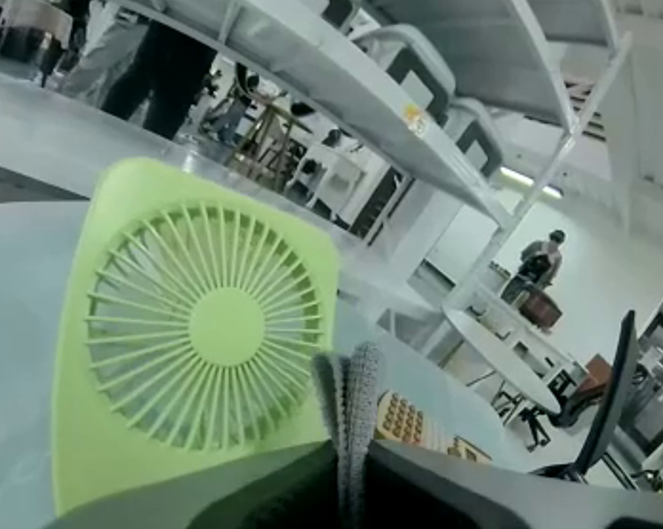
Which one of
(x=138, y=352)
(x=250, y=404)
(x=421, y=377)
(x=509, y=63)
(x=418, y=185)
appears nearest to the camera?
(x=138, y=352)

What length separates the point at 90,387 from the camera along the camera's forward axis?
0.273 ft

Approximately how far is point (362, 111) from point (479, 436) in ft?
2.507

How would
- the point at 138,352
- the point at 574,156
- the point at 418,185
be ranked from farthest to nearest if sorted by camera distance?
the point at 574,156, the point at 418,185, the point at 138,352

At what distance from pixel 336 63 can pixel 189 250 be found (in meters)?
0.496

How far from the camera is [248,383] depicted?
12.4cm

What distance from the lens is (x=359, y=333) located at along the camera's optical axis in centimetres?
38.2

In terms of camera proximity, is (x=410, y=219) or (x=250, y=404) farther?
(x=410, y=219)

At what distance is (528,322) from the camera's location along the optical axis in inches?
66.64

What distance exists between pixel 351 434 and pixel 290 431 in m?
0.063

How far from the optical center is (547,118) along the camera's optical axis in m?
0.857

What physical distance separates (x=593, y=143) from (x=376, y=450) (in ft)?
15.677

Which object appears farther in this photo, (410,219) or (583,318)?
(583,318)

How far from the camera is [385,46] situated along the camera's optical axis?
0.633 metres

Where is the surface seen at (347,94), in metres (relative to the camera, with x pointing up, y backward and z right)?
(0.414, -0.649, 0.036)

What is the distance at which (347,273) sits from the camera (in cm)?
74.1

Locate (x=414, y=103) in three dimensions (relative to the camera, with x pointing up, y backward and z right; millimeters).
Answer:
(338, -550, 168)

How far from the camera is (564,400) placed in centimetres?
174.1

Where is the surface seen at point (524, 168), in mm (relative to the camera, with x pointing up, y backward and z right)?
(1738, -4295, 3300)

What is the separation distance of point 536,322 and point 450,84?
1.710 m

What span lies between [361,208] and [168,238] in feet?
11.967

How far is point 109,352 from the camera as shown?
9.1 cm

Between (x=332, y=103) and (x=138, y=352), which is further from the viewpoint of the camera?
(x=332, y=103)
